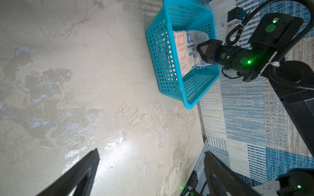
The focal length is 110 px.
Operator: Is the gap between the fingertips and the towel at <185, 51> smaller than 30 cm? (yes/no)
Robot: no
